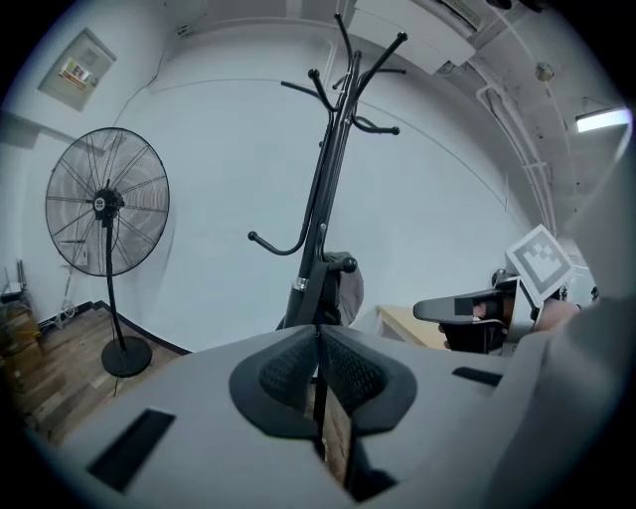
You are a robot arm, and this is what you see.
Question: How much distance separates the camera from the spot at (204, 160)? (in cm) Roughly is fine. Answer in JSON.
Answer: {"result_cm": 74}

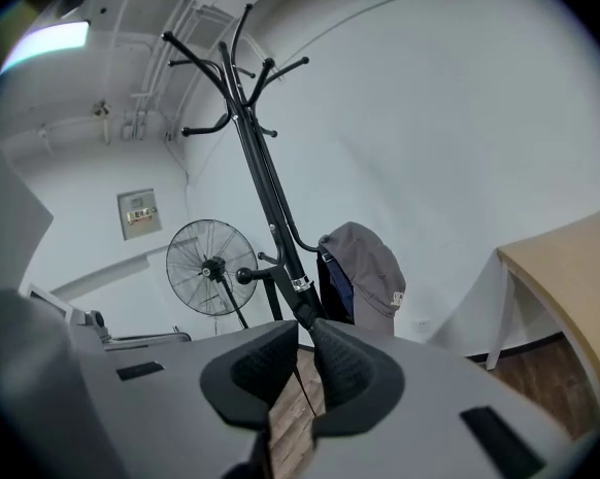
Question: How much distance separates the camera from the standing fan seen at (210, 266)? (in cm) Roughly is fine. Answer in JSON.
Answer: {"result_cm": 123}

